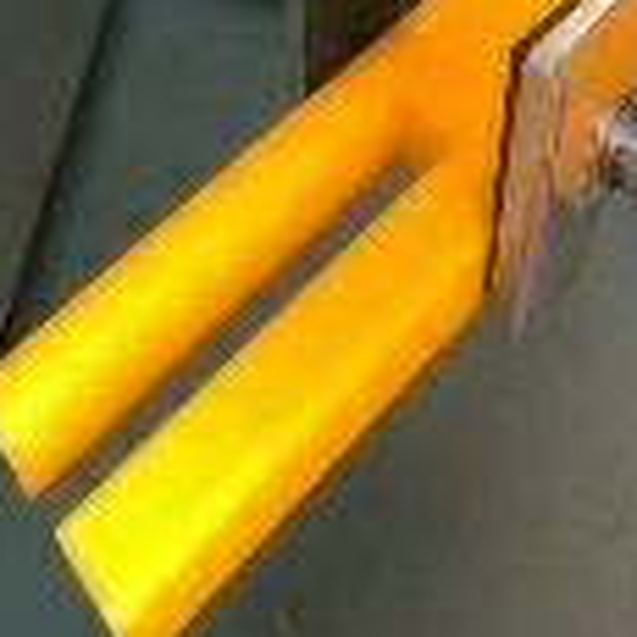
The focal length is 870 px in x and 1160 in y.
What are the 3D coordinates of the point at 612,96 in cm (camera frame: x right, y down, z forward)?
(3.9, -2.2, 11.3)

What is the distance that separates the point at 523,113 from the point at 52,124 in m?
0.191

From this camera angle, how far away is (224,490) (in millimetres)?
119

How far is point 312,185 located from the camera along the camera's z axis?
149 mm

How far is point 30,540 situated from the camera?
226 mm

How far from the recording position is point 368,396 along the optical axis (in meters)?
0.129

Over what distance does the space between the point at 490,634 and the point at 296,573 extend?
0.050 m

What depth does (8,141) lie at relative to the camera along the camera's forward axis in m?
0.259

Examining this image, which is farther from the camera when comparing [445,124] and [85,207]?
[85,207]

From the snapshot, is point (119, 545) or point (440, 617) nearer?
point (119, 545)

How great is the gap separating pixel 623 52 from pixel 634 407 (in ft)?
0.471

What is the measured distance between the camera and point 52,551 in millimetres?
225

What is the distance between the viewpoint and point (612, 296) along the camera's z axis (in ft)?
0.839

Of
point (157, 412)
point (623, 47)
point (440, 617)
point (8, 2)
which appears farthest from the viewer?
point (8, 2)

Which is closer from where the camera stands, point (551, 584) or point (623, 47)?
point (623, 47)

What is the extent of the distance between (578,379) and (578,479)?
24mm

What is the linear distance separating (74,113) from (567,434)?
0.169m

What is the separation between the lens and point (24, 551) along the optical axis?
22.5 cm

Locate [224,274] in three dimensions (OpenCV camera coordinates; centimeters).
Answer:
(-1.5, -0.5, 14.1)

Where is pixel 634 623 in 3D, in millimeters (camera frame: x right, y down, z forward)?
(80, 58, 214)

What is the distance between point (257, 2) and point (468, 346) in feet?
0.413

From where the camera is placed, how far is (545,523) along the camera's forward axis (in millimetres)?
225

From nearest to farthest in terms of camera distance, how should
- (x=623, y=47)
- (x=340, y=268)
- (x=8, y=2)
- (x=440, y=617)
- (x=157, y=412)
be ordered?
(x=623, y=47), (x=340, y=268), (x=440, y=617), (x=157, y=412), (x=8, y=2)
